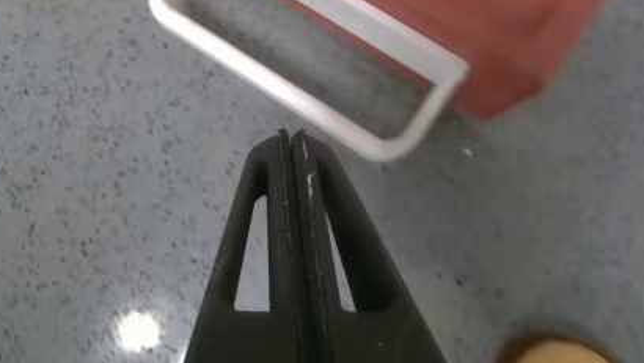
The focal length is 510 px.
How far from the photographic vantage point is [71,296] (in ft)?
0.870

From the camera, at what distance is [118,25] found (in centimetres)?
28.0

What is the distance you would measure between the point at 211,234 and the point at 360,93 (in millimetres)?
111

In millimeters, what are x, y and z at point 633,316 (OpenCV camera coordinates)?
(152, 66, 274)

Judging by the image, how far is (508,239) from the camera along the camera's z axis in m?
0.276

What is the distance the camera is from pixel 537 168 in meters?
0.280

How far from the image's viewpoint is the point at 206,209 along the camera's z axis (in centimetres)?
27.2

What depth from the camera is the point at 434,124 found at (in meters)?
0.280

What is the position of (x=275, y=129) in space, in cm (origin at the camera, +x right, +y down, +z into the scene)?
(-2.6, -2.8, 27.8)

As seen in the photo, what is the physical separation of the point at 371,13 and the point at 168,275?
167 millimetres

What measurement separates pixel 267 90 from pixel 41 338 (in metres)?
0.184

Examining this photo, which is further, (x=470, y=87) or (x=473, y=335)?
(x=473, y=335)

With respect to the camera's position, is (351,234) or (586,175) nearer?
(351,234)

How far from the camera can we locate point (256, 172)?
11.4 centimetres

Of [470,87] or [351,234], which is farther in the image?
[470,87]

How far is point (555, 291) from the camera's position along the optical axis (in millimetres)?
274

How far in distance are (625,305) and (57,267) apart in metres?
0.295
